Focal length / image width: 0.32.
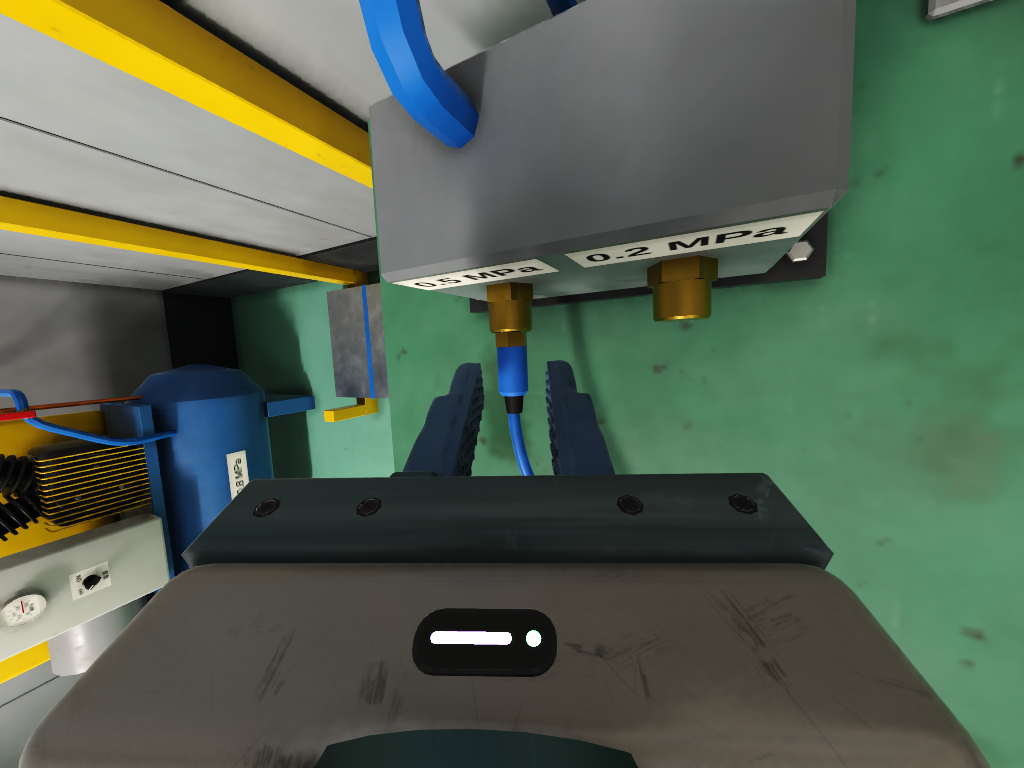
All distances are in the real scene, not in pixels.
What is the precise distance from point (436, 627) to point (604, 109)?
0.130m

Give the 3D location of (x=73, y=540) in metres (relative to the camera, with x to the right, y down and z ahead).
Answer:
(-1.190, 0.425, 0.984)

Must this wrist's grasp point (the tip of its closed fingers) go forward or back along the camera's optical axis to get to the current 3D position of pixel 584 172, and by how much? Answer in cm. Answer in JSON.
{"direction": "back", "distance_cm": 5.5}

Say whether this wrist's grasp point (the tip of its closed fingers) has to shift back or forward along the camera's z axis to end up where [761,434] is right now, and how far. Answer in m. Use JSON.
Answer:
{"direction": "forward", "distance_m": 0.023}

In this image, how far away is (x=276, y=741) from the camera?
0.041 meters

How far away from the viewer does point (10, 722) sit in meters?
1.243

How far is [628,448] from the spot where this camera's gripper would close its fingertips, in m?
0.096

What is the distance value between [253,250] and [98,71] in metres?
0.680

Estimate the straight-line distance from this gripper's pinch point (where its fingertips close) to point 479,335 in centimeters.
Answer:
10.1

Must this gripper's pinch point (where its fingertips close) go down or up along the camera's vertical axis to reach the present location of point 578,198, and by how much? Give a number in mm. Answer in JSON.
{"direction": "up", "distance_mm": 55}

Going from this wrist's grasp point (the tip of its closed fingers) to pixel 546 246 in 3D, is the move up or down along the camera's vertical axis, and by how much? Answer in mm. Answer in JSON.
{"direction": "up", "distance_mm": 43}

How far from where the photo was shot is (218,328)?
69.86 inches

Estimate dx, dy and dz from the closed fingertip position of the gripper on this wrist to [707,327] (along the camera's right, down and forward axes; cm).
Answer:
(10.3, -2.9, 2.9)

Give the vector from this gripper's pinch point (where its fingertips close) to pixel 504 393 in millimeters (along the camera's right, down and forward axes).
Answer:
(-5, 6, 13)

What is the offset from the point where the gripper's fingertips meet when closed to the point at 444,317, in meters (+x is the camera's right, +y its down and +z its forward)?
(-0.051, -0.048, 0.105)

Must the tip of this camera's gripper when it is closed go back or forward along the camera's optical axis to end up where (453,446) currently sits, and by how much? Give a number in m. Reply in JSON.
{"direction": "back", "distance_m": 0.056}

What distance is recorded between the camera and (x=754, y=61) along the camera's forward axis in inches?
3.46

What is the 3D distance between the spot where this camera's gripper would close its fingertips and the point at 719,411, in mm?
115

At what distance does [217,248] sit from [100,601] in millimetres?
1023

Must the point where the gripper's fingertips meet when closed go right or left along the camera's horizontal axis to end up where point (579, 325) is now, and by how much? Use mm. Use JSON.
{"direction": "right", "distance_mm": 40}
